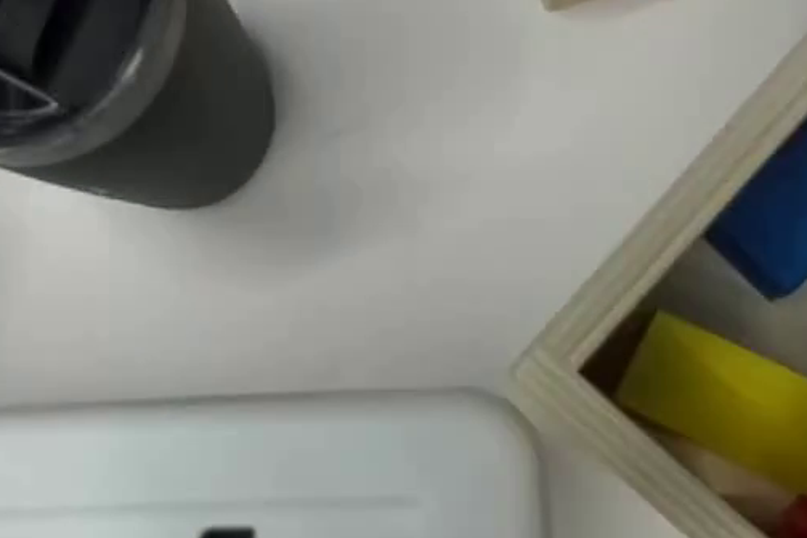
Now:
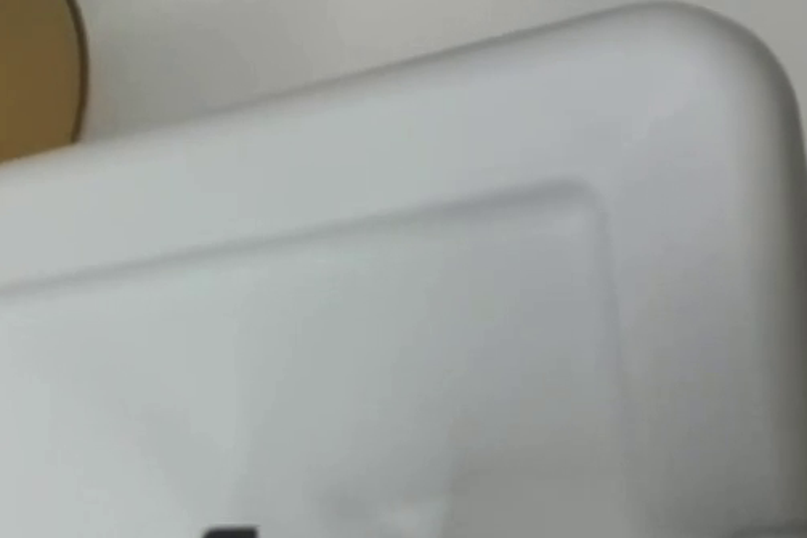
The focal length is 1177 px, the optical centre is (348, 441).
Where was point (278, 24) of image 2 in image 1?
out of view
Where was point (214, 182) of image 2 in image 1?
out of view
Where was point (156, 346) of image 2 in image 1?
out of view
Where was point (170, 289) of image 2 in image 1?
out of view
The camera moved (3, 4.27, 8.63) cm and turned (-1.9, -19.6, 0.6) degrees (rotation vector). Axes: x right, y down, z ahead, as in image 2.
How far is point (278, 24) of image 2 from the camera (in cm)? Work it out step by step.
Match in image 1: out of view, so can't triangulate
Estimated depth ≈ 31.7 cm
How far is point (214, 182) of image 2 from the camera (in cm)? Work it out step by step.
Match in image 1: out of view, so can't triangulate
Estimated depth ≈ 17.6 cm
